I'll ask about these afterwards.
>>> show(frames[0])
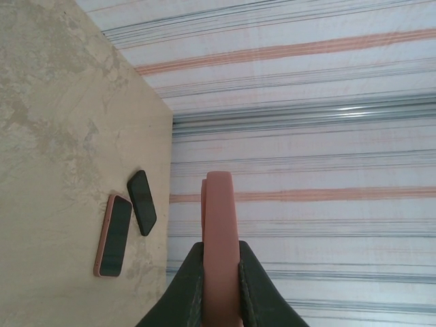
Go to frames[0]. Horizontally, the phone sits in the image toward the left.
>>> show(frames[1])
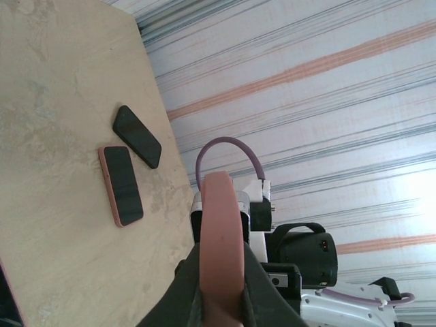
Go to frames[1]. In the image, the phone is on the left.
